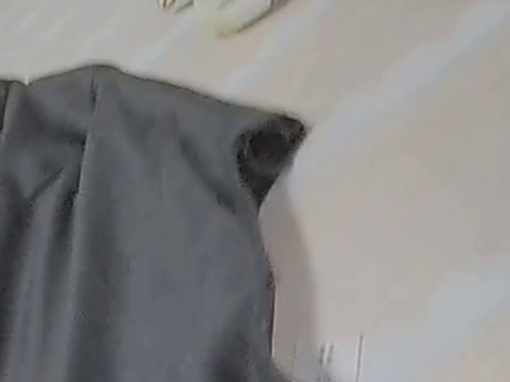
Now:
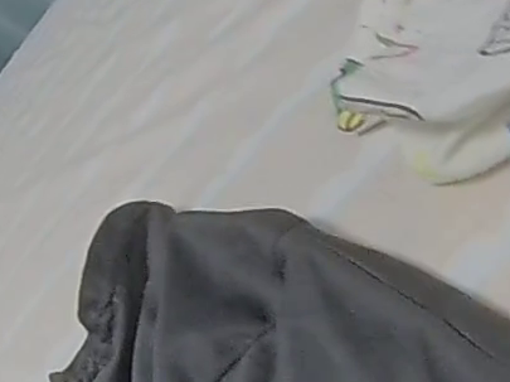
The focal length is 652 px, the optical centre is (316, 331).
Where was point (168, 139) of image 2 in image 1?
[38, 41]
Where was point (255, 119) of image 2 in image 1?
[106, 15]
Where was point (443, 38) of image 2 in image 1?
out of view
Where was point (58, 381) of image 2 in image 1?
out of view
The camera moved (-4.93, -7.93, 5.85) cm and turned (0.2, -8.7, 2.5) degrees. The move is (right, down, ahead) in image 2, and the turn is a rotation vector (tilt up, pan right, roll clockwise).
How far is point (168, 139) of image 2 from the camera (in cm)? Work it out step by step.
Match in image 1: (38, 41)
Lens distortion: too large to triangulate
Estimated depth ≈ 39.5 cm
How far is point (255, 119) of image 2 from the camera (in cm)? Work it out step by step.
Match in image 1: (106, 15)
Lens distortion: too large to triangulate
Estimated depth ≈ 32.9 cm
